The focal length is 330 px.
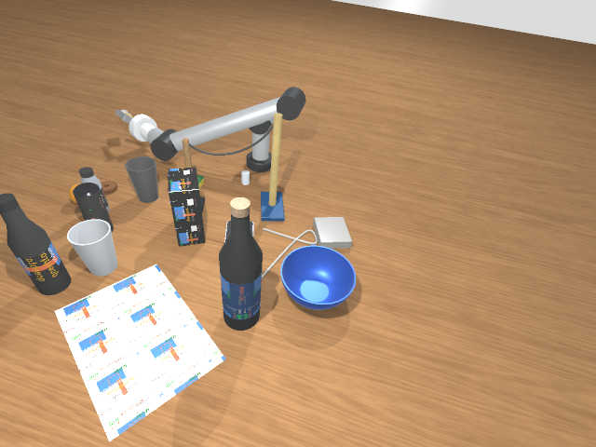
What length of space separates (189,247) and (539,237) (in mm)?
1027

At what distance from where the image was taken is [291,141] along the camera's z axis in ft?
4.281

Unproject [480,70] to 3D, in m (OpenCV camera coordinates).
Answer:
(1.335, -1.124, 2.422)

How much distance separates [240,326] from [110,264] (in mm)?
328

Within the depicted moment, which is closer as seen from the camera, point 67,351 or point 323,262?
point 67,351

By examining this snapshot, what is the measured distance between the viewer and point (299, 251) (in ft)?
2.551

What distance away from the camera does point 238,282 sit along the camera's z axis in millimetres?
571

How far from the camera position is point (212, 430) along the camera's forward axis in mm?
537

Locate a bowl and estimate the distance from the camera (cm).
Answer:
(318, 277), 79.3 cm

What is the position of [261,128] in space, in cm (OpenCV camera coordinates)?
(-11.3, -29.1, 101.5)

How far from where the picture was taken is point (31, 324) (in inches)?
25.11

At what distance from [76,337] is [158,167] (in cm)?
60.2

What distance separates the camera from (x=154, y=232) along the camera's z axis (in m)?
0.855

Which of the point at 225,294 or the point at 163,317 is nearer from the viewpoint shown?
the point at 225,294

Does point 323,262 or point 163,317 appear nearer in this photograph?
point 163,317

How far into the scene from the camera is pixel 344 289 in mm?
749

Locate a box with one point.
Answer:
[185, 206]

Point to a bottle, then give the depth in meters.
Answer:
(240, 270), 0.551 meters

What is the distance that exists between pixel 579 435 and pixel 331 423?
0.450m

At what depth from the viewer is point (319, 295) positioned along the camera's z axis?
755 mm
